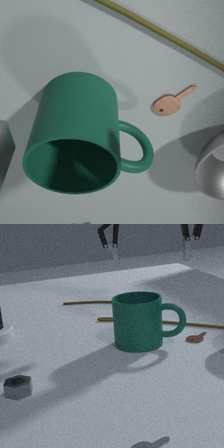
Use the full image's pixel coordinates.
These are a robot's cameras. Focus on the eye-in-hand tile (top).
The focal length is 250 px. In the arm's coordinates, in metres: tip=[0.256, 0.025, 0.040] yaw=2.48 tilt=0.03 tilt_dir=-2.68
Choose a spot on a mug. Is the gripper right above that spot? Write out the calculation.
Mug: pixel (83, 119)
Spot straight below the gripper: (117, 29)
Error right in the picture ~ -0.026 m
Error up in the picture ~ -0.043 m
Picture right, in the arm's axes = (cos(yaw), sin(yaw)) = (cos(2.48), sin(2.48)) = (-0.789, 0.614)
Picture up, in the arm's axes = (-sin(yaw), cos(yaw)) = (-0.614, -0.789)
Move = error right * picture right + error up * picture up = -0.026 * (-0.789, 0.614) + (-0.043) * (-0.614, -0.789) = (0.047, 0.018) m
New position = tip + move = (0.256, 0.025) + (0.047, 0.018) = (0.303, 0.043) m
Length of the move = sqrt(0.047**2 + 0.018**2) = 0.050 m
Lined up (within 0.02 m)? 0.050 >= 0.02, so no
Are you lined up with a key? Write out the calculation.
Key: pixel (171, 102)
Spot straight below the gripper: (117, 29)
Error right in the picture ~ 0.056 m
Error up in the picture ~ -0.077 m
Picture right, in the arm's axes = (cos(yaw), sin(yaw)) = (cos(2.48), sin(2.48)) = (-0.789, 0.614)
Picture up, in the arm's axes = (-sin(yaw), cos(yaw)) = (-0.614, -0.789)
Move = error right * picture right + error up * picture up = 0.056 * (-0.789, 0.614) + (-0.077) * (-0.614, -0.789) = (0.003, 0.095) m
New position = tip + move = (0.256, 0.025) + (0.003, 0.095) = (0.259, 0.120) m
Length of the move = sqrt(0.003**2 + 0.095**2) = 0.095 m
Lined up (within 0.02 m)? 0.095 >= 0.02, so no
